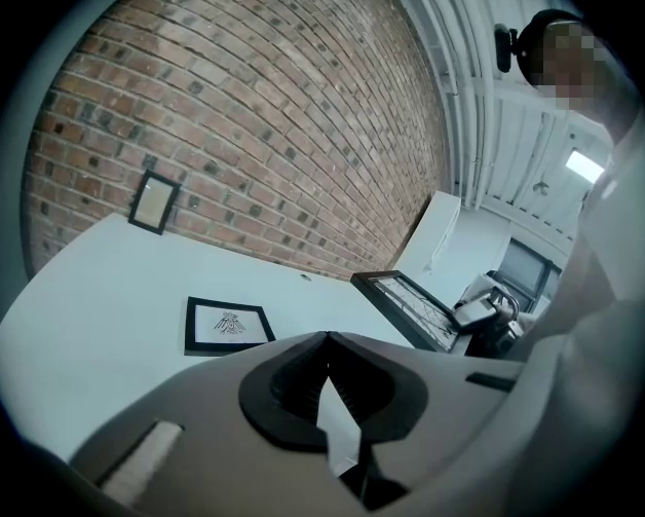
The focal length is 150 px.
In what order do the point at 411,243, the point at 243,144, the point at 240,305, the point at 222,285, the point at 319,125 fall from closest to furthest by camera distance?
1. the point at 240,305
2. the point at 222,285
3. the point at 243,144
4. the point at 319,125
5. the point at 411,243

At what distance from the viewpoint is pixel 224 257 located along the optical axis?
45.5cm

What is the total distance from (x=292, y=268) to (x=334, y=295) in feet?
0.76

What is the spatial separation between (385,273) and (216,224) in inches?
20.49

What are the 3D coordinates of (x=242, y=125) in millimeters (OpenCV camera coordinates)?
(-239, -397, 351)

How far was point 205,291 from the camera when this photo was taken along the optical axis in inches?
11.22

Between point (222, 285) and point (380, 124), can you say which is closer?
point (222, 285)

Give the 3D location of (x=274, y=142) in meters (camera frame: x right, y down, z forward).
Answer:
(-0.159, -0.384, 0.432)

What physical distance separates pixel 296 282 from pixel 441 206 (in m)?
1.53

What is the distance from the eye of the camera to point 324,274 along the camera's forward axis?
936mm

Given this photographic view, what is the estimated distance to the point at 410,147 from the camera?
84.2cm

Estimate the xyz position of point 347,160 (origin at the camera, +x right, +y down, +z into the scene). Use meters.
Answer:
(0.114, -0.445, 0.635)

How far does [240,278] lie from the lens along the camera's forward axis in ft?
1.35

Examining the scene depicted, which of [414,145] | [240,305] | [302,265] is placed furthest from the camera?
[414,145]

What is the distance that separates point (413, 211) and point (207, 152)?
151.9cm

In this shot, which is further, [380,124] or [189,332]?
[380,124]

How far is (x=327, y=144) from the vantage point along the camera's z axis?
0.54 m

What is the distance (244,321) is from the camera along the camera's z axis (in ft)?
0.88

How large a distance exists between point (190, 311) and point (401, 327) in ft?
1.01

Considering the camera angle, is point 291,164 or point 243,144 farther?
point 291,164

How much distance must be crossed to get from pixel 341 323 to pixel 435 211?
1462 mm

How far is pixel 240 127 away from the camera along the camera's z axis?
1.153 feet

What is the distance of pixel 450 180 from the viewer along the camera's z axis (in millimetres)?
1674
